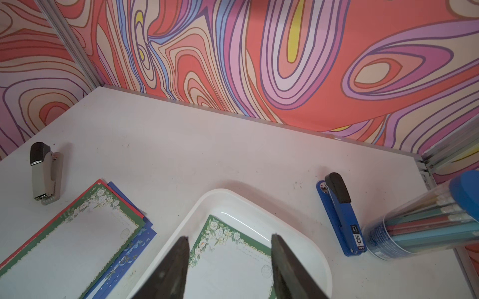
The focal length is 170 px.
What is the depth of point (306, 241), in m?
0.289
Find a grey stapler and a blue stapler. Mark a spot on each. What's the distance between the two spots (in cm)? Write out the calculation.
Grey stapler: at (45, 173), depth ≈ 40.0 cm
Blue stapler: at (342, 214), depth ≈ 34.9 cm
Difference across the image ≈ 68.1 cm
Depth difference = 40.0 − 34.9 = 5.1 cm
Straight-line distance = √(difference across the image² + depth difference²) = √(68.1² + 5.1²) = 68.3 cm
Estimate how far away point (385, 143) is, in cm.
53.5
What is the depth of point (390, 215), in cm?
30.0
